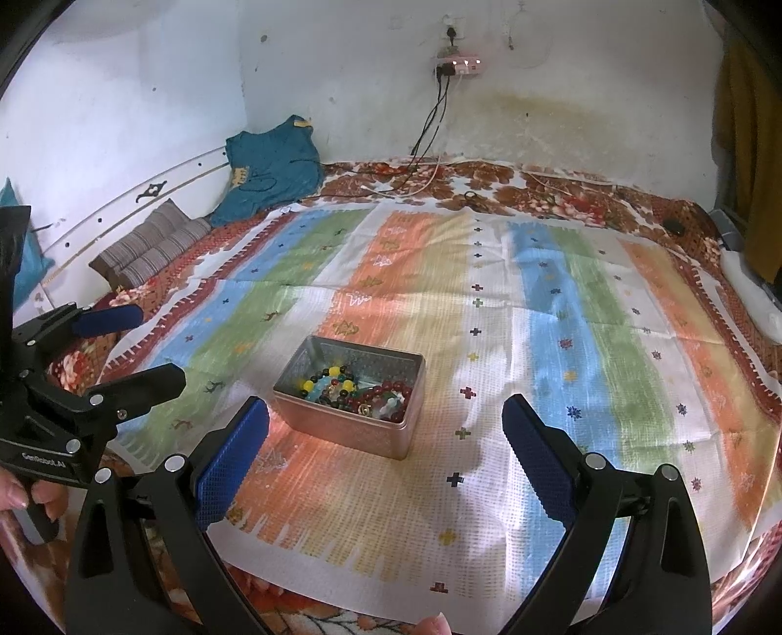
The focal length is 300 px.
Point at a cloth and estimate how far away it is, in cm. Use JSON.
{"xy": [275, 166], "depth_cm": 97.3}
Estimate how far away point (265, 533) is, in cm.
20.9
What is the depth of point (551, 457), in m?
0.072
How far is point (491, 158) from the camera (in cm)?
94.9
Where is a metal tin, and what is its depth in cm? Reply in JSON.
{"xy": [379, 437], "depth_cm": 26.5}
